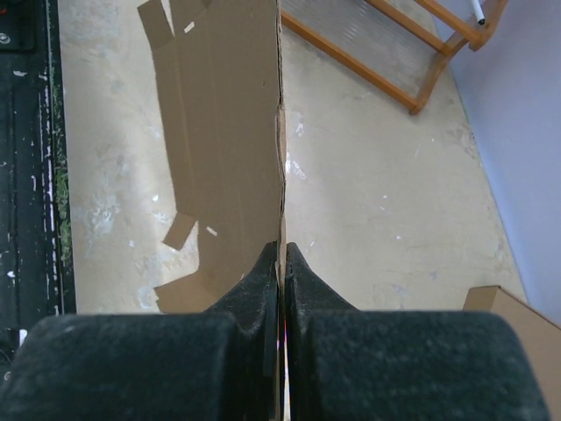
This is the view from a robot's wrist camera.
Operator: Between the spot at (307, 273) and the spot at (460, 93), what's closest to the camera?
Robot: The spot at (307, 273).
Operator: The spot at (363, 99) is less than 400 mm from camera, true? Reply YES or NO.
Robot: NO.
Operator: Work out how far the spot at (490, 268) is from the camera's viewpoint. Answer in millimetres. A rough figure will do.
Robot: Around 601 mm.
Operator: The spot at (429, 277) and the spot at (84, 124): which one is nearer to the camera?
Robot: The spot at (84, 124).
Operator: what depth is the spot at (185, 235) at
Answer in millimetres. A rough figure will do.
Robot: Around 482 mm.
